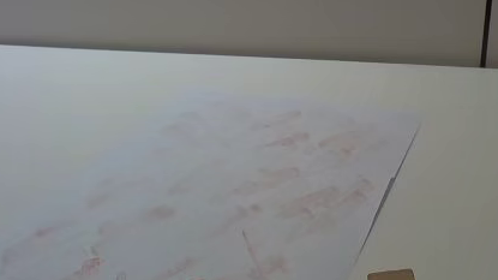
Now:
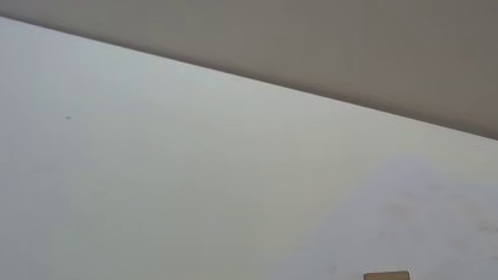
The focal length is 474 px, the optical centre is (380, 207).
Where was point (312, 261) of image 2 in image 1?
[89, 181]
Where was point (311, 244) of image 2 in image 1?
[90, 169]
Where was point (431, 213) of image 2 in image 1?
[205, 125]
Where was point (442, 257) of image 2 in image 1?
[208, 156]
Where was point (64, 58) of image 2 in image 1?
out of view
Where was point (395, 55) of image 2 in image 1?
[179, 0]
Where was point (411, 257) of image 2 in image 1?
[179, 161]
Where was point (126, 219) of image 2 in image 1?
out of view
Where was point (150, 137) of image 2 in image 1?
out of view
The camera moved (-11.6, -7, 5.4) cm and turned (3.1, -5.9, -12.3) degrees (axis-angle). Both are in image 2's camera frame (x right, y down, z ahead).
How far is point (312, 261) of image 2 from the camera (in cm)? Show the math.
In image 1: (89, 181)
Lens distortion: small
With the camera's turn undone = (89, 181) rotated by (-3.1, 5.9, 12.3) degrees = (162, 154)
Disparity in x = 162 − 312 = -150 px
Pixels from centre = 162 − 380 = -218 px
Depth = (focal length × move right − pixels from centre × move ahead) / disparity = (474 × (-11.6) − (-218) × 5.4) / (-150) = (-5498.4 − (-1177.2)) / (-150) = -4321.2 / (-150) = 28.8 cm
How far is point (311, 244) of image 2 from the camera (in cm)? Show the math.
In image 1: (90, 169)
Lens distortion: small
With the camera's turn undone = (90, 169) rotated by (-3.1, 5.9, 12.3) degrees = (165, 144)
Disparity in x = 165 − 311 = -146 px
Pixels from centre = 165 − 380 = -215 px
Depth = (focal length × move right − pixels from centre × move ahead) / disparity = (474 × (-11.6) − (-215) × 5.4) / (-146) = (-5498.4 − (-1161)) / (-146) = -4337.4 / (-146) = 29.7 cm
